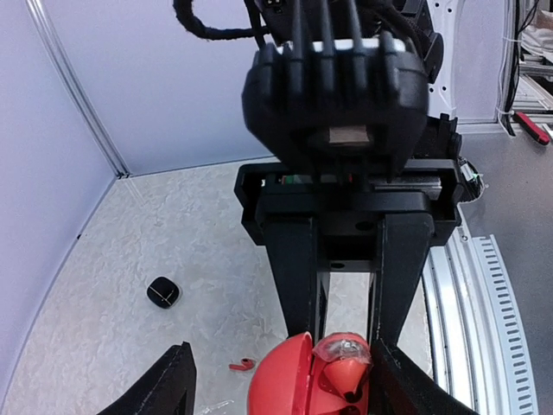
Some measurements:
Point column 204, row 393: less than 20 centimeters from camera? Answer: no
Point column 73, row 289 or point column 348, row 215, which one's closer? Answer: point column 348, row 215
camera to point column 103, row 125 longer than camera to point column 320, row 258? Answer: yes
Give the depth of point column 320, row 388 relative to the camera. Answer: 8.7 centimeters
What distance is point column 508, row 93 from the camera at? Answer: 50.2 centimeters
